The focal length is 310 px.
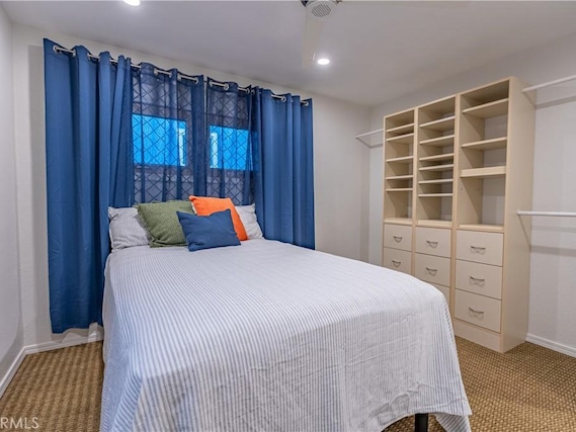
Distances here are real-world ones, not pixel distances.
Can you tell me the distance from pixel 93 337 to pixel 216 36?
2.44m

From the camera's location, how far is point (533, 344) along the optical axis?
2.33m

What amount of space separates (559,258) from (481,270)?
1.78ft

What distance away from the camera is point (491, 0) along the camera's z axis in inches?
71.0

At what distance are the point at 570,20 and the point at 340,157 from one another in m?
2.16

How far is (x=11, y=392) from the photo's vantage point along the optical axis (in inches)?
69.1

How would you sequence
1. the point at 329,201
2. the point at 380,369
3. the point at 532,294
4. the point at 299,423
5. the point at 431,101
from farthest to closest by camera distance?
the point at 329,201 > the point at 431,101 > the point at 532,294 > the point at 380,369 > the point at 299,423

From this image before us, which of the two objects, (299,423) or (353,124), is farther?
(353,124)

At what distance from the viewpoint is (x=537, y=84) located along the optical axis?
7.68 feet

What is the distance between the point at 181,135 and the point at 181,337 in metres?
2.13

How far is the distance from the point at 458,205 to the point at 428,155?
0.70m

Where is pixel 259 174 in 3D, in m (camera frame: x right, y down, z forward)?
(-0.27, -0.40, 2.95)

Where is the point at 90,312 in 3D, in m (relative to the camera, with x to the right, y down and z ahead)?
(-1.46, 0.71, 2.31)

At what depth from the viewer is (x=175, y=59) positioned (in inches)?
104

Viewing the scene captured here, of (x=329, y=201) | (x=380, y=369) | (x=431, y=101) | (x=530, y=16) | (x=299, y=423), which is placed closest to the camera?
(x=299, y=423)

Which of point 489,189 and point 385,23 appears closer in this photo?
point 385,23

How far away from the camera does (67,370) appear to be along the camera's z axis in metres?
1.97

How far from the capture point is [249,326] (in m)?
0.90

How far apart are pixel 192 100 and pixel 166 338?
2304 millimetres

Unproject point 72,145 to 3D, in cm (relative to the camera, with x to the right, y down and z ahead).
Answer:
(-154, -51, 224)

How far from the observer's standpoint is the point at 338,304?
108 cm

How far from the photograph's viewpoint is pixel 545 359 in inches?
82.4

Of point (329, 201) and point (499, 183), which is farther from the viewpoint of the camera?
point (329, 201)
